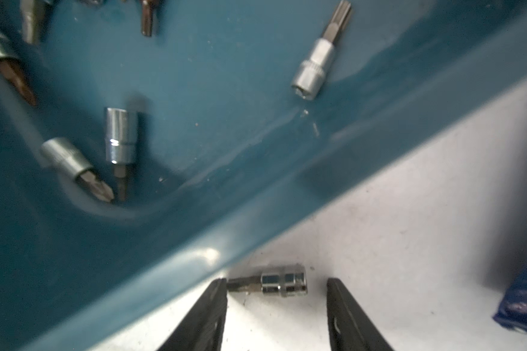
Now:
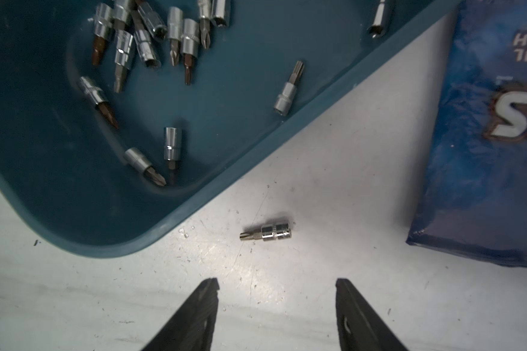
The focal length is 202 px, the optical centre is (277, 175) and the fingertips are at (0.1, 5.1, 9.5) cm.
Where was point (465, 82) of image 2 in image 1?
out of view
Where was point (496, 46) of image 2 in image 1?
out of view
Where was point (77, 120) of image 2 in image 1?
out of view
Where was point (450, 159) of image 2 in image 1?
out of view
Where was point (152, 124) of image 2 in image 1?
[91, 99]
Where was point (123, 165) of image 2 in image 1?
[42, 166]
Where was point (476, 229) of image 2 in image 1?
out of view
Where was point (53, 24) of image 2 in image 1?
out of view
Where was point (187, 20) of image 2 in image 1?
out of view
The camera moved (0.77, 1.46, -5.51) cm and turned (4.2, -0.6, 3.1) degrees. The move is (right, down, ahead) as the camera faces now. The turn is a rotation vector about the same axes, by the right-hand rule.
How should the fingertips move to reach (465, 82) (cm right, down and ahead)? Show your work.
Match in image 1: out of view, so can't triangulate
Depth: about 11.7 cm
Right of the camera: about 11.0 cm
Down from the camera: about -5.0 cm
From the fingertips = (right, down, depth) - fingertips = (11.0, -5.0, 11.7) - (0.1, 5.1, 9.5) = (10.9, -10.1, 2.2) cm
Is that point where the fingertips would close? no
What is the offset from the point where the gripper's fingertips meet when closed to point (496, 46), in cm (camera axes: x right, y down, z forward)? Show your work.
Match in image 1: out of view, so can't triangulate
Depth: about 11.3 cm
Right of the camera: about 12.3 cm
Down from the camera: about -6.7 cm
From the fingertips = (right, down, depth) - fingertips = (12.3, -6.7, 11.3) - (0.1, 5.1, 9.5) = (12.2, -11.8, 1.8) cm
Is that point where the fingertips would close? no
